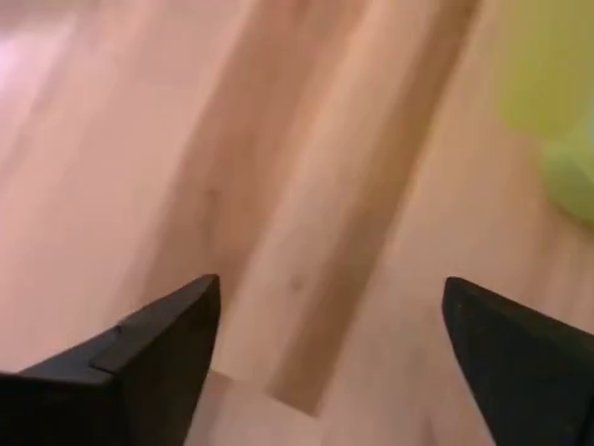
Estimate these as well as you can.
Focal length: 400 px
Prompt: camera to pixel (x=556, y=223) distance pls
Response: Measured from the camera, pixel (x=556, y=223) is 0.15 meters away.

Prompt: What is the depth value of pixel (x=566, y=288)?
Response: The z-distance from the camera to pixel (x=566, y=288) is 0.14 meters.

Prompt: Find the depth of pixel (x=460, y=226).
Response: Along the camera's viewing axis, pixel (x=460, y=226) is 0.15 meters out.

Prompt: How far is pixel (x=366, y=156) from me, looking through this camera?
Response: Looking through the camera, pixel (x=366, y=156) is about 0.16 meters away.

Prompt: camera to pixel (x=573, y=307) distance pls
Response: Pixel (x=573, y=307) lies at roughly 0.14 meters from the camera.

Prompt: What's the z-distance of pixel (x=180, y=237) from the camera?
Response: From where the picture was taken, pixel (x=180, y=237) is about 0.16 meters away.

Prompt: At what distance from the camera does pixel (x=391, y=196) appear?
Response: The distance from the camera to pixel (x=391, y=196) is 0.15 meters.

